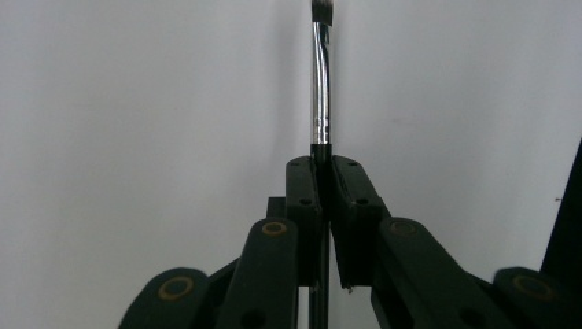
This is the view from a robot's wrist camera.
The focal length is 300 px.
Please estimate how far the spot at column 196, row 228 lies from the brush near column 319, row 88. Measure in centimeters. Format: JSON
Answer: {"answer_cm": 7.8}
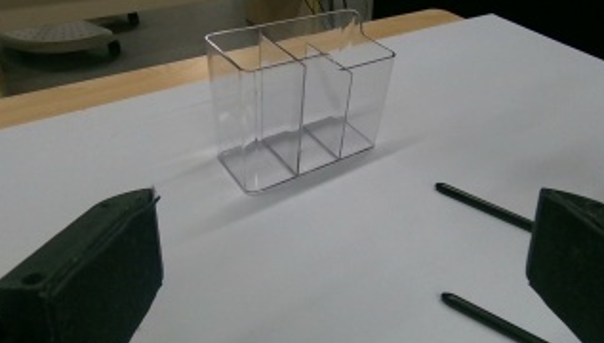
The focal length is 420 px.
Please estimate how far the holder near column 303, row 109 lies from the spot at column 208, row 16. Measure in centimeters. Format: JSON
Answer: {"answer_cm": 215.7}
